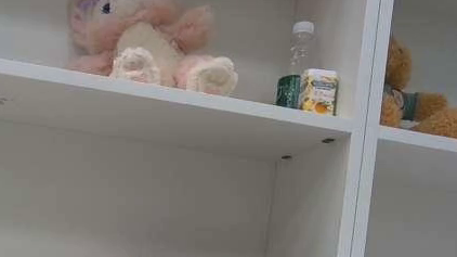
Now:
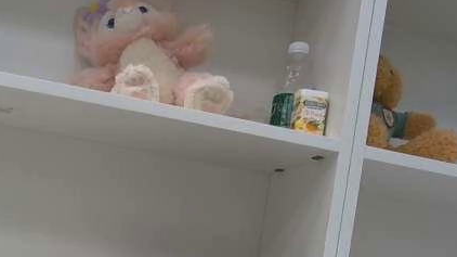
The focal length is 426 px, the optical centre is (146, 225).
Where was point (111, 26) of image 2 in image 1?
[106, 11]
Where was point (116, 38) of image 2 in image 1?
[112, 23]
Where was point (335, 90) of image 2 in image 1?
[343, 70]
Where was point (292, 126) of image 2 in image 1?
[301, 108]
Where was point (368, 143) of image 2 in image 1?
[382, 123]
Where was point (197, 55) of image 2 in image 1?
[198, 38]
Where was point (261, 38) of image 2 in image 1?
[262, 21]
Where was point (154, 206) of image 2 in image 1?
[157, 199]
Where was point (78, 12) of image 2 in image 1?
[71, 0]
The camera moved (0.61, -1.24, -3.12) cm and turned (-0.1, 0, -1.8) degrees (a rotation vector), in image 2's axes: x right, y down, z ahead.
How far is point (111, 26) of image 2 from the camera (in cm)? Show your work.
In image 1: (106, 11)
Lens distortion: small
Corrected for the turn = (106, 11) rotated by (0.1, 0, 1.8) degrees = (113, 9)
Parallax in y = 9 − 26 = -17 px
Pixels from centre = 9 − 225 = -216 px
Depth = (focal length × move down − pixels from centre × move ahead) ÷ parallax = (426 × (-1.24) − (-216) × (-3.12)) ÷ (-17) = (-528.24 − 673.92) ÷ (-17) = -1202.16 ÷ (-17) = 70.7 cm
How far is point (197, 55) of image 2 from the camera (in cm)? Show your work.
In image 1: (198, 38)
Lens distortion: small
Corrected for the turn = (198, 38) rotated by (0.1, 0, 1.8) degrees = (204, 39)
Parallax in y = 39 − 55 = -16 px
Pixels from centre = 39 − 225 = -186 px
Depth = (focal length × move down − pixels from centre × move ahead) ÷ parallax = (426 × (-1.24) − (-186) × (-3.12)) ÷ (-16) = (-528.24 − 580.32) ÷ (-16) = -1108.56 ÷ (-16) = 69.3 cm
